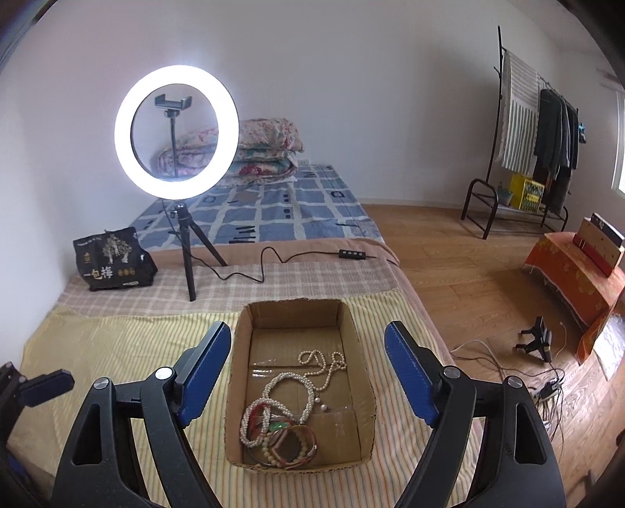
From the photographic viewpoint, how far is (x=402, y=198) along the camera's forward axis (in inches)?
69.25

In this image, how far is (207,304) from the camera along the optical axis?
1.489ft

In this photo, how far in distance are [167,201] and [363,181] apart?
1.311 meters

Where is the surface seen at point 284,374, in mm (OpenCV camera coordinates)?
(-35, 170, 329)

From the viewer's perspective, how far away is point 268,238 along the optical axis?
71.0cm

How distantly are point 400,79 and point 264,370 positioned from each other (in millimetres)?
1800

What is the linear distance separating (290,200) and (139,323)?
0.744 m

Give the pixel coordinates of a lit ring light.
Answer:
(175,128)

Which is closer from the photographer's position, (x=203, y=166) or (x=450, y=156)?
(x=203, y=166)

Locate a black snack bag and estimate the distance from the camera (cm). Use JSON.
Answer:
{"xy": [112, 265], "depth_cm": 45.0}

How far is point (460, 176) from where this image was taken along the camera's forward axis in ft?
5.369

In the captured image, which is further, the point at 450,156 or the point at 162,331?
the point at 450,156

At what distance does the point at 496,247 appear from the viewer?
1293mm

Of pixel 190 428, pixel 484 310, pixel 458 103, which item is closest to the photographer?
pixel 190 428

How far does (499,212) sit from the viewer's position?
167.3 centimetres

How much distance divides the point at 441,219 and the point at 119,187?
1.993m

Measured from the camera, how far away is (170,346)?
1.192ft

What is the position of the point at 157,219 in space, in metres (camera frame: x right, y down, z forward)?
(-0.627, -0.168, 0.853)

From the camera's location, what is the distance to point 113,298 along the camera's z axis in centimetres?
44.6
